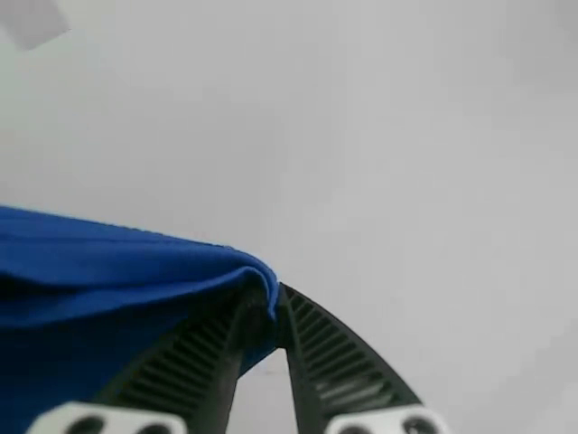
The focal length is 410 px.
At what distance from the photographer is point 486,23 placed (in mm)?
414

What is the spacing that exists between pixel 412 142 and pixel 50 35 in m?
0.425

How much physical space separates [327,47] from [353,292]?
0.245 m

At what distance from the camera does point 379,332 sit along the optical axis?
1.281 ft

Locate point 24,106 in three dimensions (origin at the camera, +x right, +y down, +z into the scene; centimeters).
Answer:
(-29.6, -12.1, 44.3)

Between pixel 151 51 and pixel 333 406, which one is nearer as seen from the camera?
pixel 333 406

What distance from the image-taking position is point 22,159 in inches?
17.27

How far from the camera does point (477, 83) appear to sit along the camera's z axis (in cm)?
40.2

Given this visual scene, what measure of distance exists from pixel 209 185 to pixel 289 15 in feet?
0.633

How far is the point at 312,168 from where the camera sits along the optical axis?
395 millimetres

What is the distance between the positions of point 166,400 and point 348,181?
32.7cm

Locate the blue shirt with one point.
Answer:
(108,280)

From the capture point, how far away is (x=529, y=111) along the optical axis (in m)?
0.405

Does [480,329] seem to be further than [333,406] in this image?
Yes

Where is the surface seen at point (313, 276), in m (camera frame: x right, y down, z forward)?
(0.016, 0.057, 0.395)

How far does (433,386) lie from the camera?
38.8 cm

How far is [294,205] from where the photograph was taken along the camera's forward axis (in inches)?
15.57
